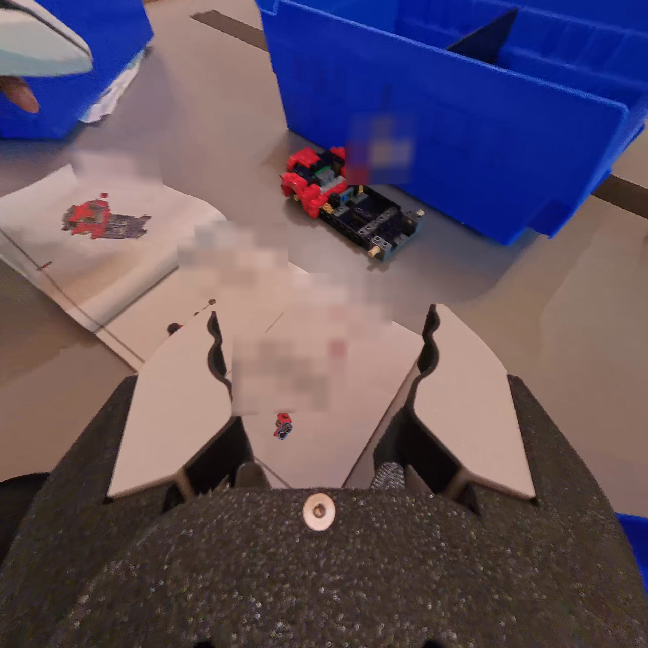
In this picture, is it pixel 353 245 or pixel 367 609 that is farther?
pixel 353 245

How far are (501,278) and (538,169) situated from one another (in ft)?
0.251

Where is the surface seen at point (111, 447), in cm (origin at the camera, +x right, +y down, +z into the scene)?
(-5.0, 2.9, 6.4)

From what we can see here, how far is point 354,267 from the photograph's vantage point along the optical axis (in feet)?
0.714

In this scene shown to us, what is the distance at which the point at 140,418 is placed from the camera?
7.1cm

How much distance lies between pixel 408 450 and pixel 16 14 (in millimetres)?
246

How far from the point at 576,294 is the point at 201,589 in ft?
0.907

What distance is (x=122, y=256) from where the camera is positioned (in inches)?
8.07

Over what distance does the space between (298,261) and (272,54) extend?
0.199 metres

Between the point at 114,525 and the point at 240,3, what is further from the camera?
the point at 240,3

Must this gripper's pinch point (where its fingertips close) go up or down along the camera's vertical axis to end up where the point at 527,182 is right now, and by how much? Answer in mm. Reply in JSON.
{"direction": "up", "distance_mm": 82}

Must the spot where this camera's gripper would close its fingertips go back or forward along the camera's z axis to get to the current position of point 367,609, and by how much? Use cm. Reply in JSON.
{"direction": "back", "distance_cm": 10.5}

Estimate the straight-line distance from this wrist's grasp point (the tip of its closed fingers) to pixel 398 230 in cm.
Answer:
12.1

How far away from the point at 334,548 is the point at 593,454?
191 millimetres

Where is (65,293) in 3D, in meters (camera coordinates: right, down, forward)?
(-0.179, -0.021, 0.189)

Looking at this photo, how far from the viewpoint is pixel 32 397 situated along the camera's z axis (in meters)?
0.166

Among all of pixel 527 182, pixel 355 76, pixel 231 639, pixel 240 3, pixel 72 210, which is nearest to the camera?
pixel 231 639

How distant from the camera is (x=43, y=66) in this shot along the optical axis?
0.444 ft

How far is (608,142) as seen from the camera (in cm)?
13.7

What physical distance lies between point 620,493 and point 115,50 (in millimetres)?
620

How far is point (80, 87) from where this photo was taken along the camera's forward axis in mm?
289

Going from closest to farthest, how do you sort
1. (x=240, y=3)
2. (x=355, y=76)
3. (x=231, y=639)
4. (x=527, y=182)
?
(x=231, y=639) → (x=527, y=182) → (x=355, y=76) → (x=240, y=3)

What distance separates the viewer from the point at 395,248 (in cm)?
21.8

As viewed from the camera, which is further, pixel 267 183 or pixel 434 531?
pixel 267 183

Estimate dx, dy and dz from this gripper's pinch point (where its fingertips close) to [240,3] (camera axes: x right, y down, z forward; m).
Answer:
(-0.151, -0.574, 0.352)

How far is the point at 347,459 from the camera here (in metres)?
0.152

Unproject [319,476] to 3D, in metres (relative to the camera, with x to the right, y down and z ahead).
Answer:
(-0.003, 0.083, 0.148)
